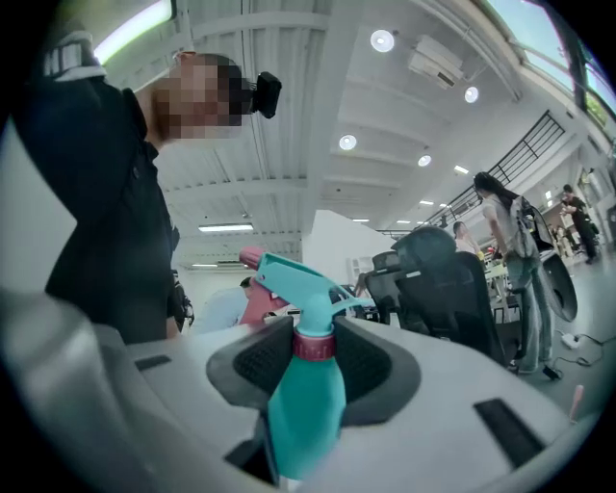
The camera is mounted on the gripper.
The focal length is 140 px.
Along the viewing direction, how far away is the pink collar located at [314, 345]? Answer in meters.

I'd say 0.084 m.

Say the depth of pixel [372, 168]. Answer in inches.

Somewhere near 181.0 in.

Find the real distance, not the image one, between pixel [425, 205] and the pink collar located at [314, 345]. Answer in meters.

It's about 7.812 m.

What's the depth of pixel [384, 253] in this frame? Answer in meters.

Depth: 1.143 m.

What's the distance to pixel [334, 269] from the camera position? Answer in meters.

About 3.567 m.

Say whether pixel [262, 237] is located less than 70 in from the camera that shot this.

no

